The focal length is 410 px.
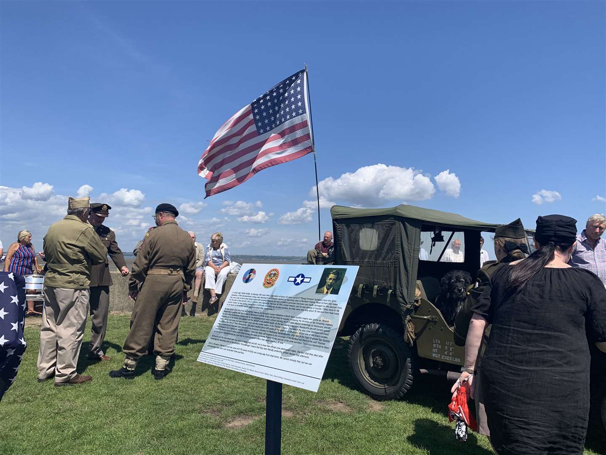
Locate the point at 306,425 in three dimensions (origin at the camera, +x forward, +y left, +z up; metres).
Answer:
(3.90, -0.04, -1.90)

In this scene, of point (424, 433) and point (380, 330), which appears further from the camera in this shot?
point (380, 330)

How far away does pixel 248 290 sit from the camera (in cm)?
282

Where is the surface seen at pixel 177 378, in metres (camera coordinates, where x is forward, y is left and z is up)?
(5.21, 1.61, -1.94)

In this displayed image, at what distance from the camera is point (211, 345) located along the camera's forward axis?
2.68 m

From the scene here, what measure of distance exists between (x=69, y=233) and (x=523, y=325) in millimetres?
4842

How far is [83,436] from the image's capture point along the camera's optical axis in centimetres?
355

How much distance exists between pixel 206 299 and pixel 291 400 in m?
6.49

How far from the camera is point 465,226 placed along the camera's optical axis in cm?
486

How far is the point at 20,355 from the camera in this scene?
2.32 metres

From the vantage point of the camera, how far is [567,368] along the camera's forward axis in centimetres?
189

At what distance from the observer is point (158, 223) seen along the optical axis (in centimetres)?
554

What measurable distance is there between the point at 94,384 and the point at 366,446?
3.35 m

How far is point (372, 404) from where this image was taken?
4.46 metres

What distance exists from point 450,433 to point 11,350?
11.8 feet

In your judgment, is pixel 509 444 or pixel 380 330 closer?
pixel 509 444

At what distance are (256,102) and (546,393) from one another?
5.33 metres

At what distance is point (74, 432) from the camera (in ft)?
11.9

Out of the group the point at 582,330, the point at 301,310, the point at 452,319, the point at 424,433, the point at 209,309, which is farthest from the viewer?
the point at 209,309

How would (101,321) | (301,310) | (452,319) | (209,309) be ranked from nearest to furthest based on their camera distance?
(301,310) → (452,319) → (101,321) → (209,309)

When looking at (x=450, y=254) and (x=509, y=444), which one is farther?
(x=450, y=254)

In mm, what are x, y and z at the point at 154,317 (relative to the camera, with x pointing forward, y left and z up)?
(5230, 1912, -1164)

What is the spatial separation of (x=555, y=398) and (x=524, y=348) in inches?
9.6
